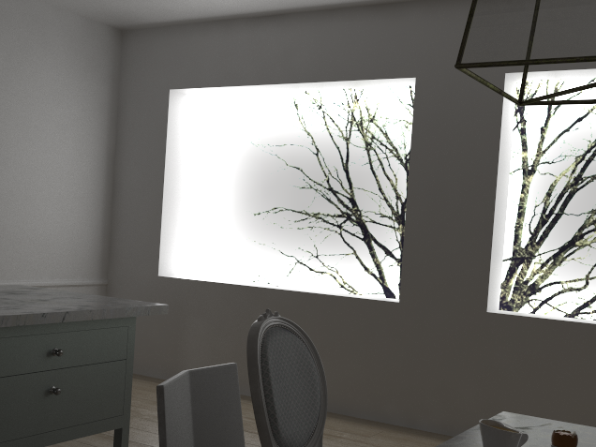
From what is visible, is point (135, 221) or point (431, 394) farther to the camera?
point (135, 221)

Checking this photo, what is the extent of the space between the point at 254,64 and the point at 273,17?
304 mm

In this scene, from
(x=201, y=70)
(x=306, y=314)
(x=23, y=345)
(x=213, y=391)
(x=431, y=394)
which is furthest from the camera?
(x=201, y=70)

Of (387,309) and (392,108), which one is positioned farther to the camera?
(392,108)

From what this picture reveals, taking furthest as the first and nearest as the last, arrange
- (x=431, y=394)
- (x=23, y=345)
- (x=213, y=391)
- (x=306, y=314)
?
(x=306, y=314)
(x=431, y=394)
(x=23, y=345)
(x=213, y=391)

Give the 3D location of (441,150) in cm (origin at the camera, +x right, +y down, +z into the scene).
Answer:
(78, -40, 465)

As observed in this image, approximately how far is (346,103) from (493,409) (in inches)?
83.3

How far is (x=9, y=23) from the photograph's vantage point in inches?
194

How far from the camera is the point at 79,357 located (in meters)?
2.96

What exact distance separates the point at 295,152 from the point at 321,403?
3397 millimetres

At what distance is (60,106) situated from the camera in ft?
17.5

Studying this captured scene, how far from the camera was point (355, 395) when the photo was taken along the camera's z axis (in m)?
4.82

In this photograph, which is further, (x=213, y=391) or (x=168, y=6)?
(x=168, y=6)

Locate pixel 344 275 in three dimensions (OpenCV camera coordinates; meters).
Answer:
(0.29, 0.34, 5.35)

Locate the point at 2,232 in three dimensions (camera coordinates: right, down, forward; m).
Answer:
(-1.80, 0.05, 4.94)

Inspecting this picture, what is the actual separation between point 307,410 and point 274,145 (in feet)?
11.7

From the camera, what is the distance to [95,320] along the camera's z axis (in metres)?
3.03

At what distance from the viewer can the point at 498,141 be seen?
450cm

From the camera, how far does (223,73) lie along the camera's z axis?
17.6 feet

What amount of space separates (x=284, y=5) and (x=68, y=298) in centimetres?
249

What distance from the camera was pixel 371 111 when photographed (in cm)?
531

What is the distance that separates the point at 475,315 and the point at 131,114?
8.97 feet

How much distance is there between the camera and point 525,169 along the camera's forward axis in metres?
4.83
